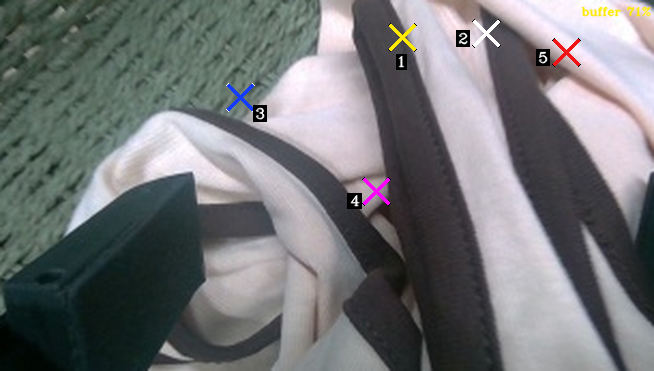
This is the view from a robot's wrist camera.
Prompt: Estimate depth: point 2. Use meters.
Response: 0.111 meters, roughly.

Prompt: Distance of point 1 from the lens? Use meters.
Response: Point 1 sits about 0.091 meters away.

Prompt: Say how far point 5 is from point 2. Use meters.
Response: Approximately 0.020 meters.

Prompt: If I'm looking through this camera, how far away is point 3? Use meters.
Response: About 0.165 meters.

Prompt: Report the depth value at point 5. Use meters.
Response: Close to 0.105 meters.

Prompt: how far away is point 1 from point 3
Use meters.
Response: I get 0.086 meters.

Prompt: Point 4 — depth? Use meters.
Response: About 0.119 meters from the camera.

